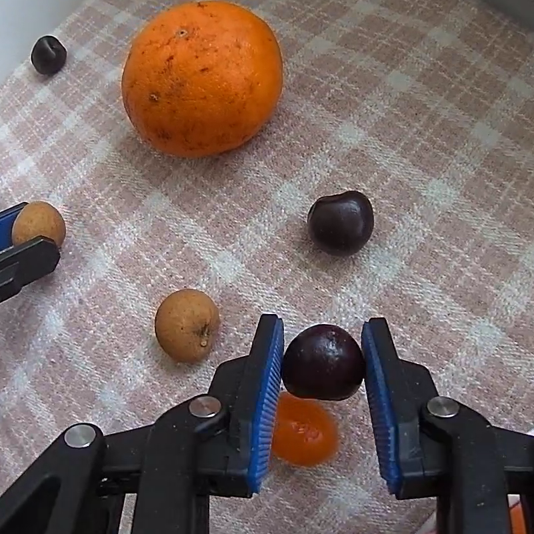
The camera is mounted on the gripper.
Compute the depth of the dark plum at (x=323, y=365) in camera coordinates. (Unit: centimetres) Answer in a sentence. From the lens, the dark plum at (x=323, y=365) is about 10.7 cm away.
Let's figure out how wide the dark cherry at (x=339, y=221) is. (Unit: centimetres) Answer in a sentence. The width of the dark cherry at (x=339, y=221) is 2.5 cm.
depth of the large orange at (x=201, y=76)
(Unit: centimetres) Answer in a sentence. The large orange at (x=201, y=76) sits 14.3 cm from the camera.
